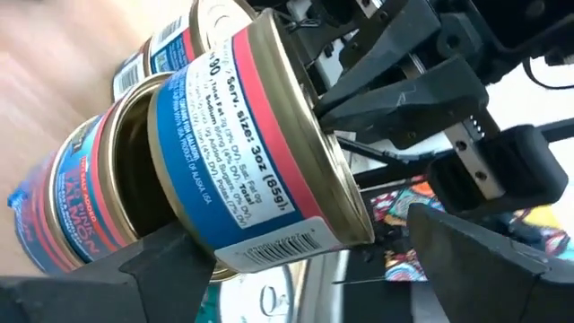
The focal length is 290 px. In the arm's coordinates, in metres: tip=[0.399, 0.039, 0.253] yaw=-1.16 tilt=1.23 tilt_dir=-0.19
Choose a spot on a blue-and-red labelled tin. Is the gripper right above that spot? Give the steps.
Blue-and-red labelled tin: at (262, 192)
Where the gripper would land: (24, 279)
Gap right in the picture ≈ -0.037 m, ignoring height (the point only appears right of the landing spot because of the viewpoint)
Gap up in the picture ≈ -0.007 m, ignoring height (the point only appears above the landing spot because of the viewpoint)
Picture right, in the arm's axes = (cos(yaw), sin(yaw)) = (cos(-1.16), sin(-1.16)) = (0.399, -0.917)
Picture up, in the arm's axes = (-sin(yaw), cos(yaw)) = (0.917, 0.399)
Move = gap right × picture right + gap up × picture up = -0.037 × (0.399, -0.917) + (-0.007) × (0.917, 0.399) = (-0.021, 0.031) m
Goal = tip + move = (0.399, 0.039) + (-0.021, 0.031) = (0.378, 0.070) m
Distance to move = √((-0.021)² + 0.031²) = 0.037 m
Lined up (within 0.02 m)? 0.037 ≥ 0.02, so no
